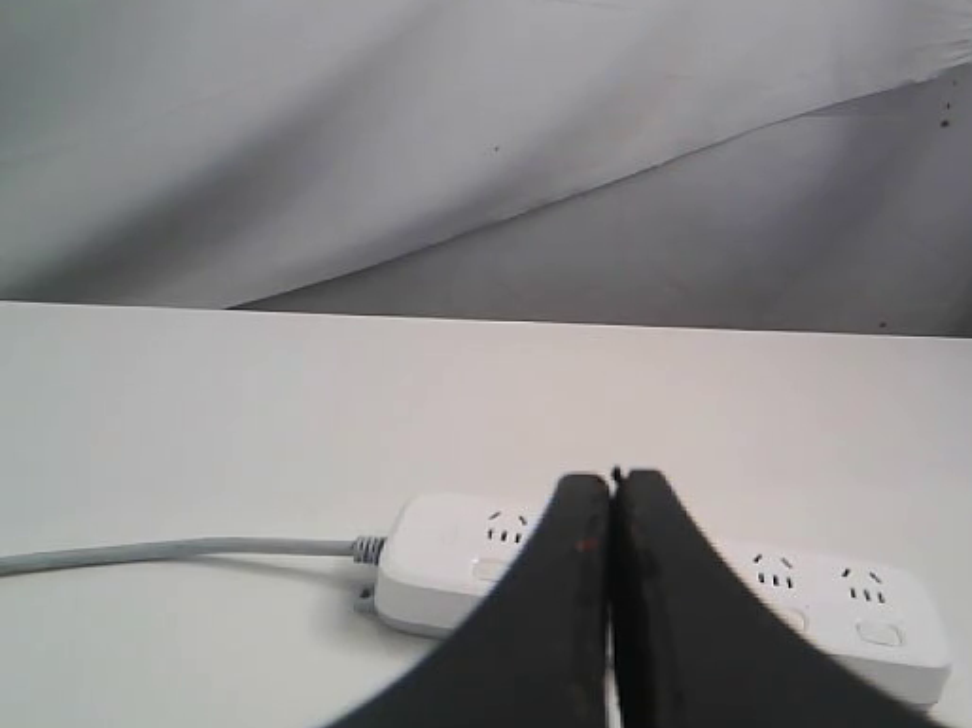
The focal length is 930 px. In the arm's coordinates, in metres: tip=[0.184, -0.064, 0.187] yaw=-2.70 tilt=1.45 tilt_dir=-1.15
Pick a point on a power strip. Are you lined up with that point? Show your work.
Power strip: pixel (851, 623)
Where the gripper would land if lowered vertically: below the picture
Gap right in the picture: about 0.143 m
Gap up in the picture: about 0.204 m
Picture right, in the arm's axes = (cos(yaw), sin(yaw)) = (cos(-2.70), sin(-2.70)) = (-0.904, -0.427)
Picture up, in the arm's axes = (-sin(yaw), cos(yaw)) = (0.427, -0.904)
Move = gap right * picture right + gap up * picture up = 0.143 * (-0.904, -0.427) + 0.204 * (0.427, -0.904) = (-0.042, -0.245) m
New position = tip + move = (0.184, -0.064) + (-0.042, -0.245) = (0.142, -0.309) m
Distance to move = sqrt((-0.042)^2 + (-0.245)^2) = 0.249 m
Lined up (within 0.02 m)? 0.249 >= 0.02, so no
